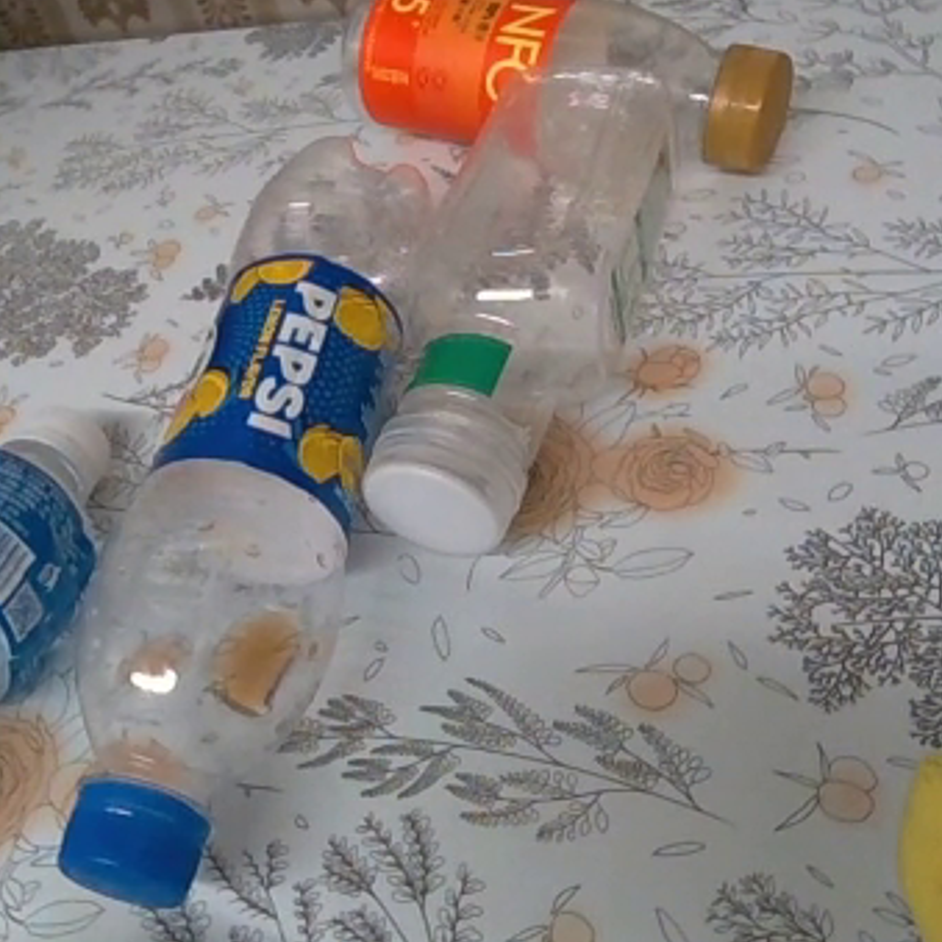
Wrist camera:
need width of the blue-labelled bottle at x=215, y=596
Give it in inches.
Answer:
Somewhere near 2.1 in.
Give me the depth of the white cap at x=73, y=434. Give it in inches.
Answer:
13.6 in.
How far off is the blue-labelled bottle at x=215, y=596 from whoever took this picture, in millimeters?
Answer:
The depth is 243 mm.
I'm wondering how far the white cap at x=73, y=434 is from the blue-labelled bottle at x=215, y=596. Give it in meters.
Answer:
My estimate is 0.122 m.
